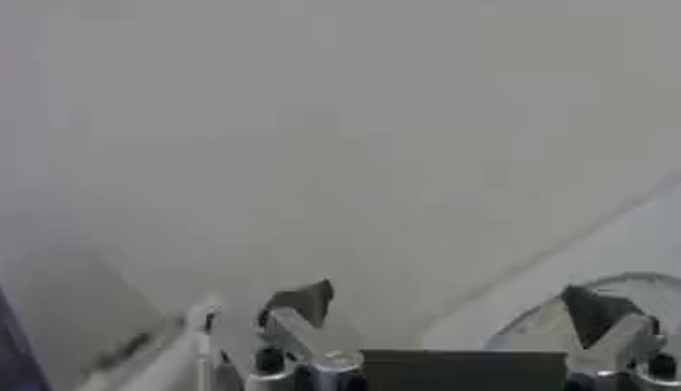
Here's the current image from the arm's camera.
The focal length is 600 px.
**which is deeper the surface at 200,201 or the cover near 531,323**
The surface at 200,201.

**Find the distance between the surface at 24,163 and the camera. I need it in inches.**
About 32.7in.

**Depth of the surface at 209,218 minus depth of the surface at 636,218 (inches)?**
About 6.5in.

